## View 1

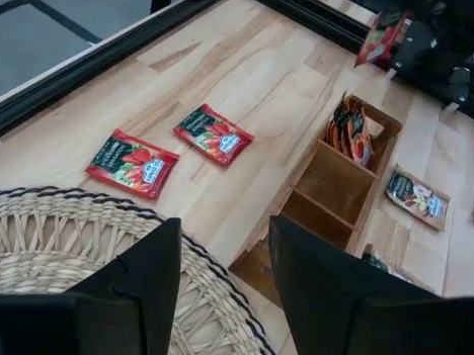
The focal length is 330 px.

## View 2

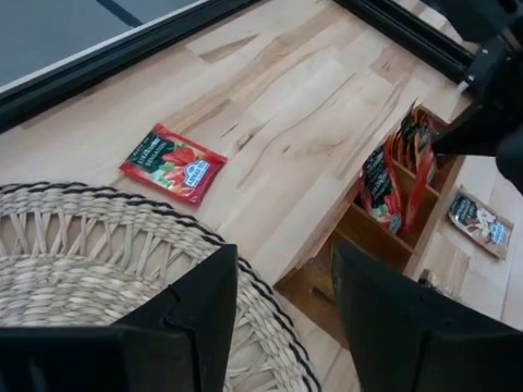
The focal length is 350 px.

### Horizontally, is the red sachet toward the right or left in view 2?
left

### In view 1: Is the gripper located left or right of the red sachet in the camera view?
right

